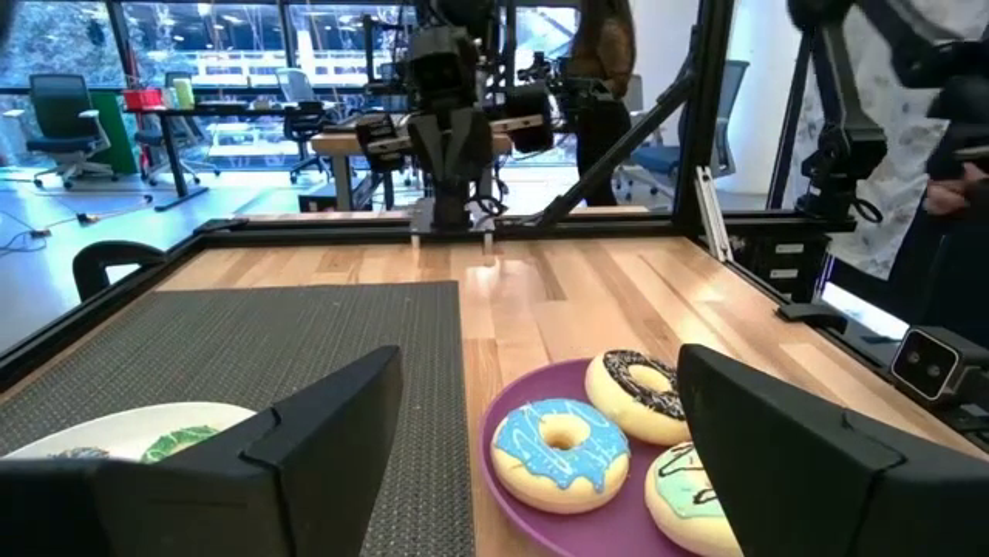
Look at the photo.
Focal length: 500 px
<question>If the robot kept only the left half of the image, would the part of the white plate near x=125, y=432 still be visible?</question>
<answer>yes</answer>
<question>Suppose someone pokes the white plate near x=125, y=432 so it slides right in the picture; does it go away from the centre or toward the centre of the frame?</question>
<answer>toward the centre</answer>
